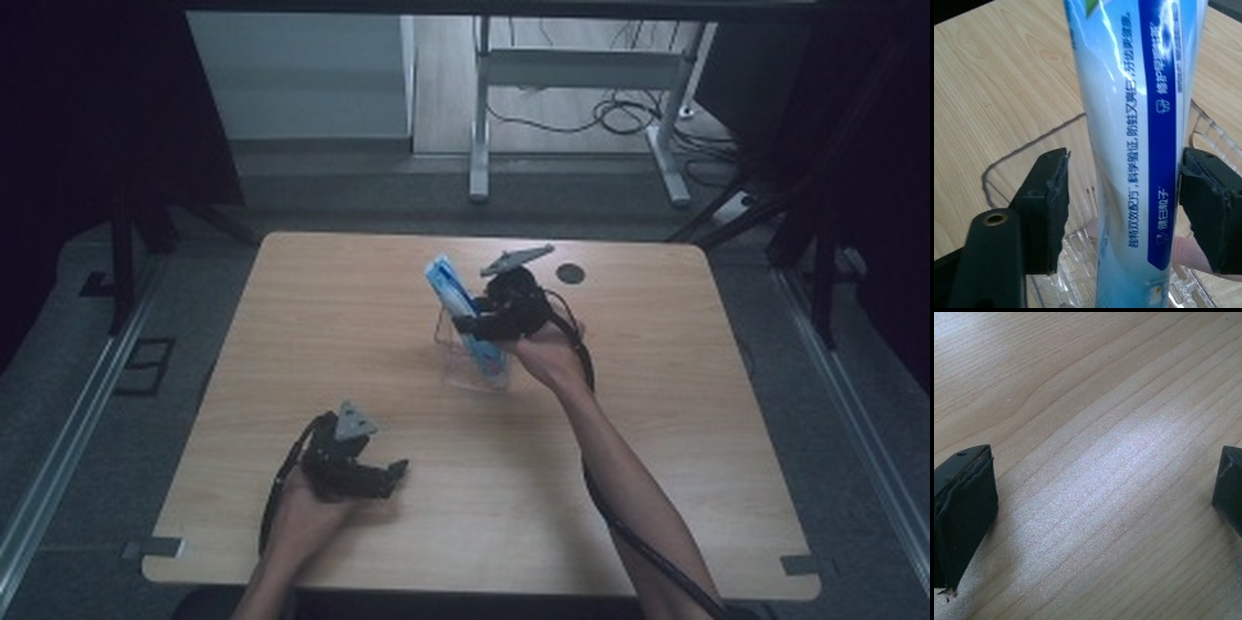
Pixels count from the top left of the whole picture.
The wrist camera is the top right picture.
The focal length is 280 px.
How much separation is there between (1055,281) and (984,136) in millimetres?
146

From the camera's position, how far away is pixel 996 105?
0.283 meters

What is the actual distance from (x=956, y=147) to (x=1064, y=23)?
0.202 m

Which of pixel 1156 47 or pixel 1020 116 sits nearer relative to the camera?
pixel 1156 47

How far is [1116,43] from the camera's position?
0.078 meters

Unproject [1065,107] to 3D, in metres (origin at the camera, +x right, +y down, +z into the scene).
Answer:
(-0.021, -0.045, 0.272)

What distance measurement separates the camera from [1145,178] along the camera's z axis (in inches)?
3.69

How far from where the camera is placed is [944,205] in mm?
230

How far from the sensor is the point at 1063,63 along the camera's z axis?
30.8cm

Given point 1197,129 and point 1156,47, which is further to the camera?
point 1197,129

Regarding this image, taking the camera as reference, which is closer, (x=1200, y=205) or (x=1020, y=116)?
(x=1200, y=205)

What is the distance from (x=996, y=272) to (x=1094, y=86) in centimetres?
6.3

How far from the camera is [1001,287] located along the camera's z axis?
0.166ft

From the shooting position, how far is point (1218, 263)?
73 millimetres

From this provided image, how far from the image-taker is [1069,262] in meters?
0.193

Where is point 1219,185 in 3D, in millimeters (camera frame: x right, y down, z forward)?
(35, 8, 73)

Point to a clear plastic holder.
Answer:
[1023, 149]
